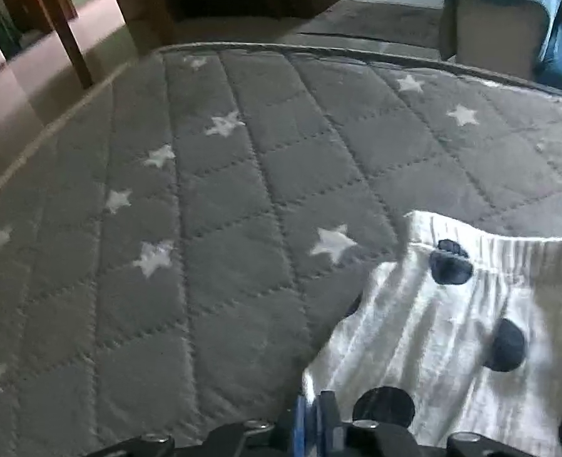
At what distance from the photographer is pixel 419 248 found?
17.3 cm

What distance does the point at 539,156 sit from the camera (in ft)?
0.80

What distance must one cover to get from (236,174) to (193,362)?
125 mm

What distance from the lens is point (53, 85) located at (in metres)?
2.71

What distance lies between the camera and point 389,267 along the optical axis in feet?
0.57

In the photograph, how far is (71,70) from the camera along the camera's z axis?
2767 mm

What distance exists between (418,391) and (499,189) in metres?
0.13

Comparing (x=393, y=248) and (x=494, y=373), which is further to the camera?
(x=393, y=248)

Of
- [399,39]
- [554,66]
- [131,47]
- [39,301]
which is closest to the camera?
[39,301]

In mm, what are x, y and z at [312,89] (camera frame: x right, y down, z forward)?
(22, -103, 336)

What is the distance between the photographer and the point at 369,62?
350mm

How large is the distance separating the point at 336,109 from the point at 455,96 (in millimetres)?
83

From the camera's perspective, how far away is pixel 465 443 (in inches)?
3.09

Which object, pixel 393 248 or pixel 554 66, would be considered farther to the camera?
pixel 554 66

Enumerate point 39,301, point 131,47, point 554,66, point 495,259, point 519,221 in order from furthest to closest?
point 131,47 > point 554,66 > point 39,301 > point 519,221 > point 495,259

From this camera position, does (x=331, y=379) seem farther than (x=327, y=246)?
No

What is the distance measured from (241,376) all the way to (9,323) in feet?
0.53

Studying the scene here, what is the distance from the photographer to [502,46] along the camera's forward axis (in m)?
0.91

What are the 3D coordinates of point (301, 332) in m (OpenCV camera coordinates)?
(0.009, 0.045, 0.199)

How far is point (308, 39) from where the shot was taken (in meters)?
2.00

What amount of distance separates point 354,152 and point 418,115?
0.06m

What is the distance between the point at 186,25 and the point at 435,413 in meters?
2.77

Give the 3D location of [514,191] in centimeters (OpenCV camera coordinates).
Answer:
(12.4, -2.3, 22.8)
